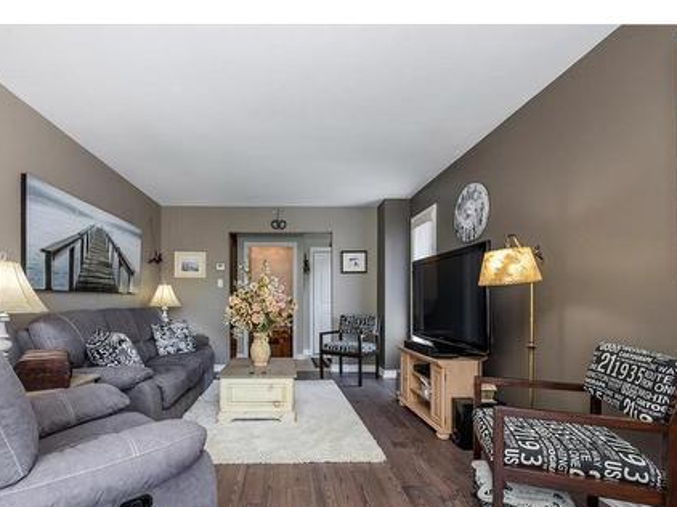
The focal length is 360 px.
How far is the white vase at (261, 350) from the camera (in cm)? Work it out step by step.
Edge pixels: (261, 332), (260, 367)
Actual size ≈ 31.0 cm
Apparent size = √((261 − 260)² + (367 − 332)²) = 35 px
Depth = focal length × actual size / apparent size = 360 × 31.0 / 35 = 318.9 cm
